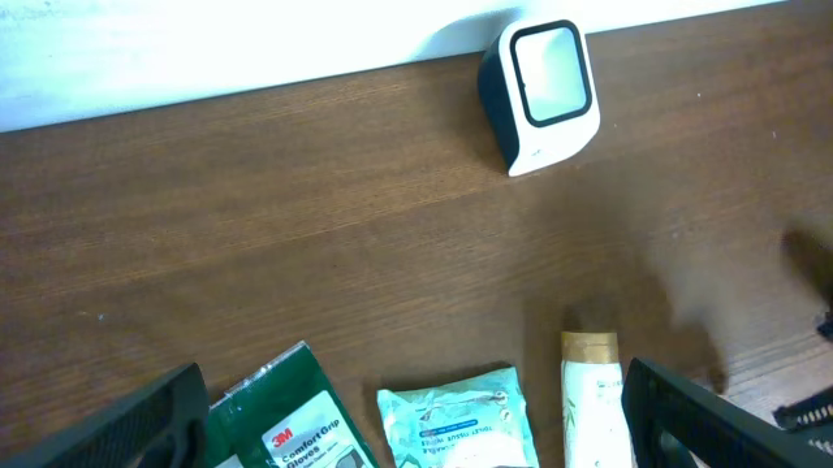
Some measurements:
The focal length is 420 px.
Q1. Sweeping a vertical line from the image's left edge toward its right, would it reach the white tube before the pack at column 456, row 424?
A1. no

Q2. Should the camera pan right to bring the white tube to the centre of the shot?
A2. yes

